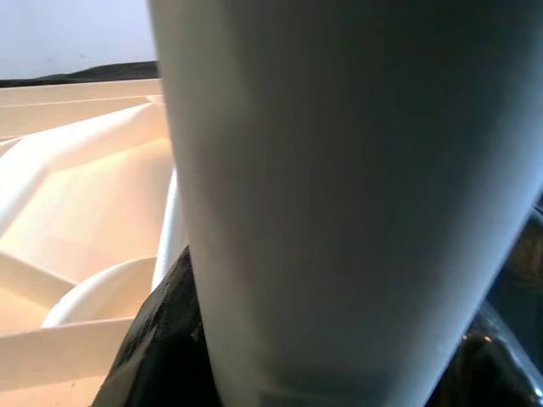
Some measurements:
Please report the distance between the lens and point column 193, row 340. ~2.4 in.
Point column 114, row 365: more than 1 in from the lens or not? Yes.
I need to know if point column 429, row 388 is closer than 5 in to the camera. Yes.
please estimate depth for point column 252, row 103 ~1.9 in.
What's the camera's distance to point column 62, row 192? ~8.8 in.
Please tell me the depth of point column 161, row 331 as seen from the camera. ~2.4 in.
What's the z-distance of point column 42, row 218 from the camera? ~8.0 in.
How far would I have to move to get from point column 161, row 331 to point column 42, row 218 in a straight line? ~7.3 in.
